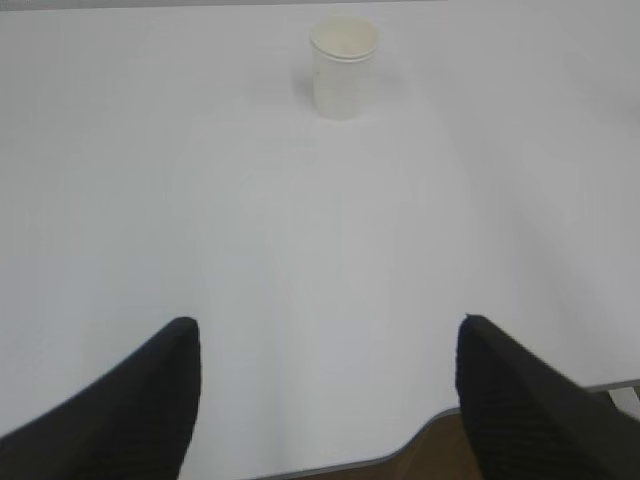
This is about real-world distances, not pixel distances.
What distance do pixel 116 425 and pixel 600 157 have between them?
1.874 feet

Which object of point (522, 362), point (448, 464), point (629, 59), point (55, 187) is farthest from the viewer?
point (629, 59)

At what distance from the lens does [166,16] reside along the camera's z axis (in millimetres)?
654

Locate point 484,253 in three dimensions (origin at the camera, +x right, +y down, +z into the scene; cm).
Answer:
(14.8, 2.7, 44.4)

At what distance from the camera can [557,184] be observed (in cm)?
50.2

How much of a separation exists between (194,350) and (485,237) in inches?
15.36

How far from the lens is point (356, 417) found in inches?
13.77

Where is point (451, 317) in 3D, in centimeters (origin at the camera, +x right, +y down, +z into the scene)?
(10.7, 7.7, 40.2)

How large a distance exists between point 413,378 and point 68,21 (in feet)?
1.984

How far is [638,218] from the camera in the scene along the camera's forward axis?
47.8cm

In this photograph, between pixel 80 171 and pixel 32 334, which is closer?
pixel 32 334

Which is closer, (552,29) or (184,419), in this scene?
(184,419)

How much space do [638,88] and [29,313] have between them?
0.697 m

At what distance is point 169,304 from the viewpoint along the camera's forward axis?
15.62 inches

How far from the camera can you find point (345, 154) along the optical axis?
20.30 inches

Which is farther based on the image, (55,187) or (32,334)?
(55,187)

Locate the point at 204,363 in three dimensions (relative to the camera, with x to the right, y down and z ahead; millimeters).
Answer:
(-86, 104, 368)

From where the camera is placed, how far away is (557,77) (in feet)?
2.023

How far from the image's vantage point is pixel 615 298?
1.382ft

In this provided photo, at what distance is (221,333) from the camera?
1.260ft

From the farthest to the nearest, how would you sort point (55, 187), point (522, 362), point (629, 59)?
1. point (629, 59)
2. point (55, 187)
3. point (522, 362)

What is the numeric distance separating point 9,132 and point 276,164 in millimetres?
275

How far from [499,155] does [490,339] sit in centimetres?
46.2
